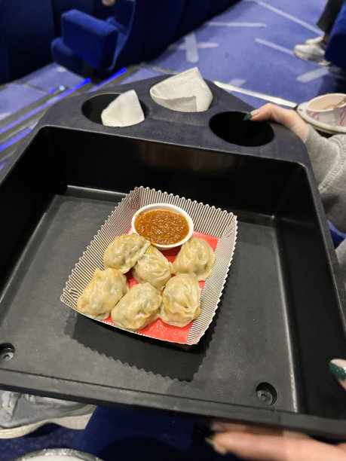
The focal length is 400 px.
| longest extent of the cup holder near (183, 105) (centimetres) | 8.2 |
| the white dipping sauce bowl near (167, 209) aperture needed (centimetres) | 6.7 |
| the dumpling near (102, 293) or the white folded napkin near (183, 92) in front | dumpling |
